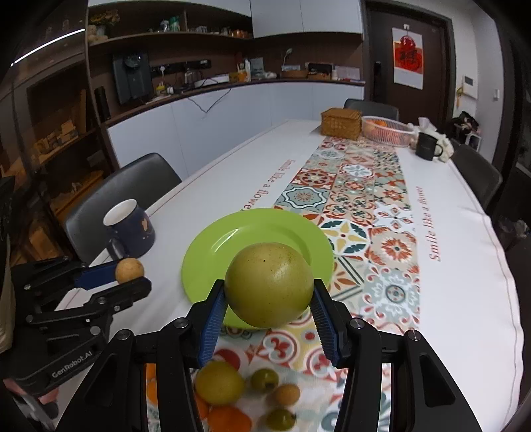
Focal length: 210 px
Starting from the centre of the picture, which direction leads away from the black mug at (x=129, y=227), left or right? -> Right
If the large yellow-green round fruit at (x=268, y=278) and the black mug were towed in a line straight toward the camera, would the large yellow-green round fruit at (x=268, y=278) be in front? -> Yes
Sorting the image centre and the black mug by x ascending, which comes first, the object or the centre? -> The object
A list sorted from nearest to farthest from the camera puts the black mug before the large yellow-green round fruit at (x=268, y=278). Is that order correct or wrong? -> Wrong
